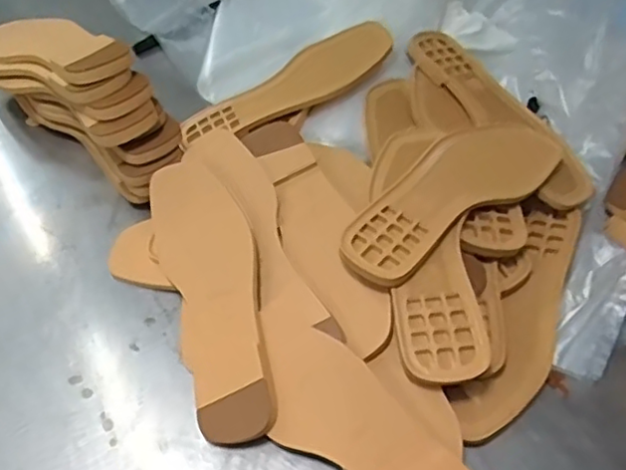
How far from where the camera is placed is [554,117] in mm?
642

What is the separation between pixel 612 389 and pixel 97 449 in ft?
1.321

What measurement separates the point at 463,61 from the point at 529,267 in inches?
9.01

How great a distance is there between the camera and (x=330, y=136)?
62.6 centimetres

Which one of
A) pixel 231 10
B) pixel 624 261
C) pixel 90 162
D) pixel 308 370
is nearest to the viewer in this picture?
pixel 308 370

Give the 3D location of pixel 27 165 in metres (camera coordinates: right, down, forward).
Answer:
(-0.294, -0.071, 0.623)

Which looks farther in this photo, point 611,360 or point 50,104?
point 50,104

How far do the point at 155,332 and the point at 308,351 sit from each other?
0.137 meters

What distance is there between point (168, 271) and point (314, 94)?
23.1 cm

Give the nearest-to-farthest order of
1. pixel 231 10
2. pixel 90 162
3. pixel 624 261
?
pixel 624 261 → pixel 90 162 → pixel 231 10

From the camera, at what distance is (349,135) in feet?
2.048

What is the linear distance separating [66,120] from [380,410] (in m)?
0.404

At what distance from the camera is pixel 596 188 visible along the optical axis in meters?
0.599

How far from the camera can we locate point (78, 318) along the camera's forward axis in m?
0.533

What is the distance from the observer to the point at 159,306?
1.797 ft

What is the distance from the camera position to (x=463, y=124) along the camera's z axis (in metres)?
0.622

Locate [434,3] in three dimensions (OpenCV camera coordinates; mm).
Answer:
(132, -256, 722)

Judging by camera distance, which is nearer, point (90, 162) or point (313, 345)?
point (313, 345)

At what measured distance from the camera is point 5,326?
0.522 meters

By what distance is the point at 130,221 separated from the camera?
59.5 centimetres

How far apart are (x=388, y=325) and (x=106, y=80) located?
12.49 inches

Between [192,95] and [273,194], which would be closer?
[273,194]

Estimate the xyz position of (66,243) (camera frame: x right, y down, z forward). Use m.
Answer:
(-0.231, 0.008, 0.574)
